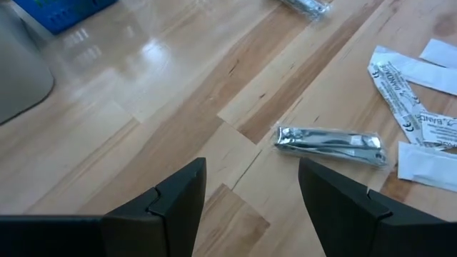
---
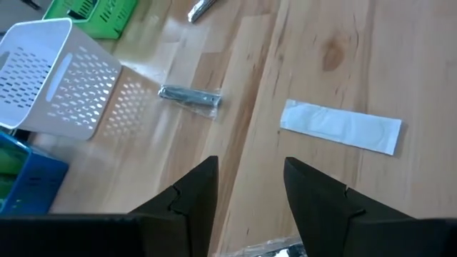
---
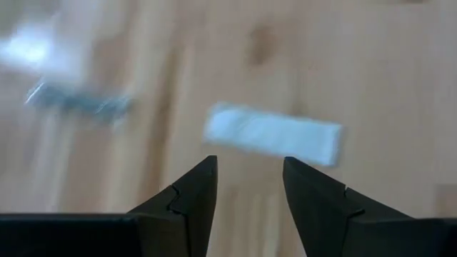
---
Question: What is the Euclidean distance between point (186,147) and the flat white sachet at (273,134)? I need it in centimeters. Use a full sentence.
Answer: The vector from point (186,147) to the flat white sachet at (273,134) has a length of 6.5 cm.

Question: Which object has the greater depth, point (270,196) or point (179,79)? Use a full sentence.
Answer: Out of point (270,196) and point (179,79), the one further from the camera is point (179,79).

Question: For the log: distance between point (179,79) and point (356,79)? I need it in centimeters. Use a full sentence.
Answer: A string stretched from point (179,79) to point (356,79) would measure 13.2 cm.

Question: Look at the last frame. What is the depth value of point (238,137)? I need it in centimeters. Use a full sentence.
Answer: From where the picture was taken, point (238,137) is about 17.0 cm away.

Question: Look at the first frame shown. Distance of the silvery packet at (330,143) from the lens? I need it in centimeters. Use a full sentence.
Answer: The silvery packet at (330,143) sits 17.4 cm from the camera.

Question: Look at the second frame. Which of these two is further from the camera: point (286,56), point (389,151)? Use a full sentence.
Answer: Between point (286,56) and point (389,151), the object deeper in the scene is point (286,56).

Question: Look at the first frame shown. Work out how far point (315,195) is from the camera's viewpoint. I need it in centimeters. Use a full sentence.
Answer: The camera is separated from point (315,195) by 8.6 cm.

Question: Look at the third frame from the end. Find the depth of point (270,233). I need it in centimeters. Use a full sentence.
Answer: By my estimate, point (270,233) is 15.2 cm from the camera.

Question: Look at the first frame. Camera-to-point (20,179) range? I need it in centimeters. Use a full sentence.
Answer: Point (20,179) is at a depth of 18.2 cm.

